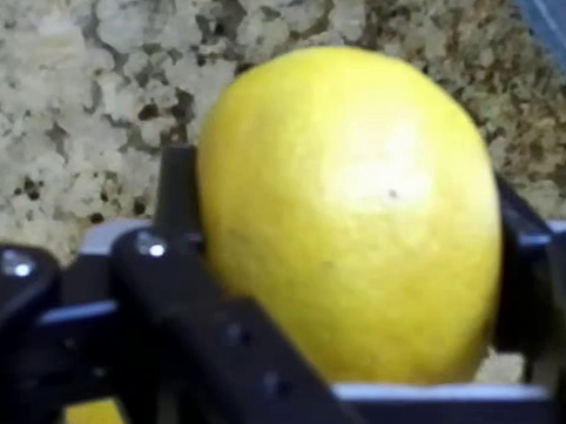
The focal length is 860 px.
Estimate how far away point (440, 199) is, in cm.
13.3
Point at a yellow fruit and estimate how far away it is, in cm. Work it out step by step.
Location: (345, 179)
Endpoints: (202, 214), (498, 214)
Size in pixels = 498 - 202 = 296 px
Real size ≈ 4.7 cm
Distance = focal length * real size / size in pixels = 860 * 4.7 / 296 = 13.7 cm
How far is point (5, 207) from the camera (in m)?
0.284
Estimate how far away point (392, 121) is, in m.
0.138
